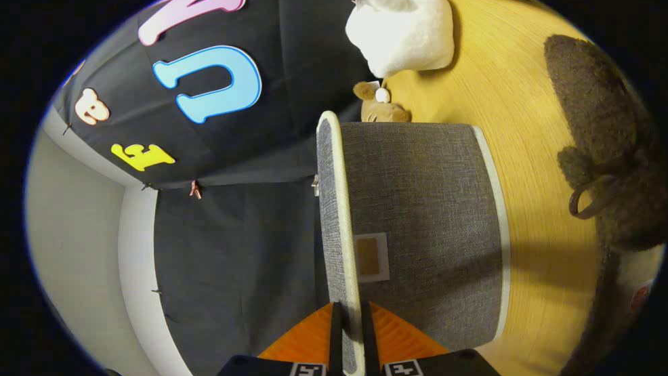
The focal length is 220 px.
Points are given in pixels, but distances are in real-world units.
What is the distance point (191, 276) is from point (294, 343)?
1208 mm

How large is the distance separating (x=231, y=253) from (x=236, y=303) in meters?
0.289

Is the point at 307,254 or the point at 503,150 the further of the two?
the point at 307,254

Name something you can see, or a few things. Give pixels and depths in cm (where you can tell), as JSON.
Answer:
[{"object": "brown fuzzy shoe", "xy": [603, 136]}, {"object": "white plush toy", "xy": [401, 28]}, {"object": "small brown toy", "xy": [379, 106], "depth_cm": 48.5}, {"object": "wooden table", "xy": [522, 109], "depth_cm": 14.1}, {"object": "grey storage box", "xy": [420, 231], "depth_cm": 16.6}]

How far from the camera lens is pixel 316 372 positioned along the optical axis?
55 millimetres

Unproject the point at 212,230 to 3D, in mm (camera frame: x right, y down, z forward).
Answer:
(-645, 232, 1029)

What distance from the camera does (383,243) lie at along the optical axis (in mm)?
163

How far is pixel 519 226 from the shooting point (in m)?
0.156

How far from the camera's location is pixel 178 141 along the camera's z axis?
2.461 ft

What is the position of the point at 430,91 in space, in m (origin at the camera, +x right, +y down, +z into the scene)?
(0.153, -0.189, 0.311)

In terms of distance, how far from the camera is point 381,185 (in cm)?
17.5

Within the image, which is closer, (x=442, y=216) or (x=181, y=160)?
(x=442, y=216)

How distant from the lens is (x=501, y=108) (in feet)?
0.560

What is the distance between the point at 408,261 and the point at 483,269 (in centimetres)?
8.0

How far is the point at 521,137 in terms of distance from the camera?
0.151 metres

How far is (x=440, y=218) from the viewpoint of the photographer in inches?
6.66

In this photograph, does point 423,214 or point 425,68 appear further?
point 425,68

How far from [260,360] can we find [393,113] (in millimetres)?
450
